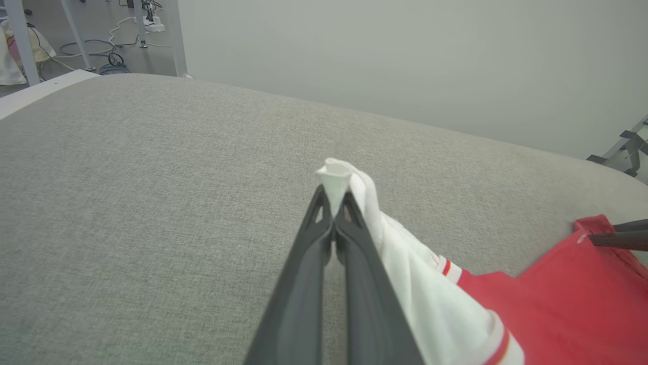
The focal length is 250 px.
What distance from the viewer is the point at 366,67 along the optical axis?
57.3cm

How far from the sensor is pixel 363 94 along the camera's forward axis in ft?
2.019

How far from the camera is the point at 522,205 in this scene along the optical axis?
0.280 metres

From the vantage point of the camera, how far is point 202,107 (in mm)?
308

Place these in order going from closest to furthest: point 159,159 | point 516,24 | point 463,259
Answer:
point 463,259 < point 159,159 < point 516,24

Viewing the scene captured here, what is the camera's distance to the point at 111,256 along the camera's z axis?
159 millimetres

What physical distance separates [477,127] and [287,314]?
742 mm

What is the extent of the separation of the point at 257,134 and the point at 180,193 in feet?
0.354

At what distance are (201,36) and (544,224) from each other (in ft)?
2.329

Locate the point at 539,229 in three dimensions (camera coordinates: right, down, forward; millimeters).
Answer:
(231, 60, 255)

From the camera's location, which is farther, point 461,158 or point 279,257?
point 461,158

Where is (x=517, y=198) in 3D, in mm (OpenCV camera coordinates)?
(230, 29, 287)

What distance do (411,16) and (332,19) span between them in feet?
0.534

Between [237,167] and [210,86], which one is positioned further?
[210,86]

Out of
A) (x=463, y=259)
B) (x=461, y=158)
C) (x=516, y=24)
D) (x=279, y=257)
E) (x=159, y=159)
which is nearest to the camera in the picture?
(x=279, y=257)

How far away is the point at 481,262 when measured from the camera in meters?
0.210

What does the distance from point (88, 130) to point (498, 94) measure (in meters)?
0.765

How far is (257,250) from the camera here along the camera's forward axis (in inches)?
7.12

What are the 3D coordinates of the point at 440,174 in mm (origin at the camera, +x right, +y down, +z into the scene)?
(139, 0, 293)

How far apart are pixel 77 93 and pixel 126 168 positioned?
196 millimetres

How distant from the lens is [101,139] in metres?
0.238

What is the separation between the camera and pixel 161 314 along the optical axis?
14.3 cm

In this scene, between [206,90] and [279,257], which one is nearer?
[279,257]
